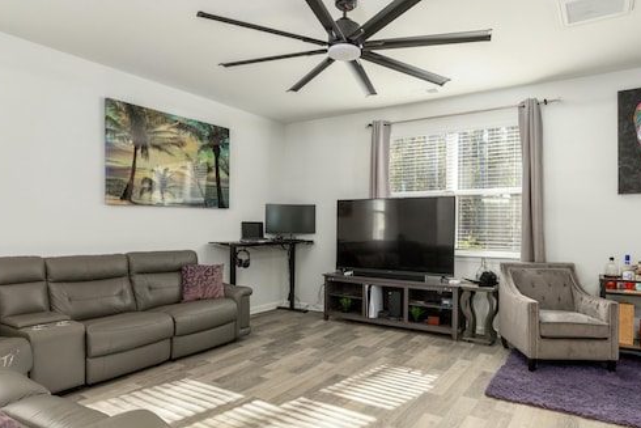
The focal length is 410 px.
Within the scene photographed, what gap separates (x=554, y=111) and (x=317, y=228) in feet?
10.7

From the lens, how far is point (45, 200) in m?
3.73

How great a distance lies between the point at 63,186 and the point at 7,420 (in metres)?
3.07

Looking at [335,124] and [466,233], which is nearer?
[466,233]

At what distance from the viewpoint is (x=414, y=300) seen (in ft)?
15.5

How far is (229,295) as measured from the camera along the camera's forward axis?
4.32 meters

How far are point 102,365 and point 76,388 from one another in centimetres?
23

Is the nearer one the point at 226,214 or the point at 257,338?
the point at 257,338

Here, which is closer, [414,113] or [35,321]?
[35,321]

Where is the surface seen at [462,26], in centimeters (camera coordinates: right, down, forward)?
(109, -143, 311)

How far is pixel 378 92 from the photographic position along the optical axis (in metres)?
4.65

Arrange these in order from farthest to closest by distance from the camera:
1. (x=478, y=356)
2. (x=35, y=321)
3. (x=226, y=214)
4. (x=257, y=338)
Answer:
(x=226, y=214) → (x=257, y=338) → (x=478, y=356) → (x=35, y=321)

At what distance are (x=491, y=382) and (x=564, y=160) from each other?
8.12 feet

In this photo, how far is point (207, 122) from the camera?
5.14m

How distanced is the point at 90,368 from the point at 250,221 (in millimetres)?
2856

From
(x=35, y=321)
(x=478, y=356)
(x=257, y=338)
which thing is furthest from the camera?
(x=257, y=338)

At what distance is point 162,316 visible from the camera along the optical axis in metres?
3.61

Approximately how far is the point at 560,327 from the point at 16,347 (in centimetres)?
399

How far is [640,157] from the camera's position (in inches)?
147

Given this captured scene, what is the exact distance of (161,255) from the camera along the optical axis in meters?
4.29

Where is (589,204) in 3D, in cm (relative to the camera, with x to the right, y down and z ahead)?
(273, -9, 398)

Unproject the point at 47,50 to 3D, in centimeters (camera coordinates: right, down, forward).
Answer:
(-237, -142, 376)

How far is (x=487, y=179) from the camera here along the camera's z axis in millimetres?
4592
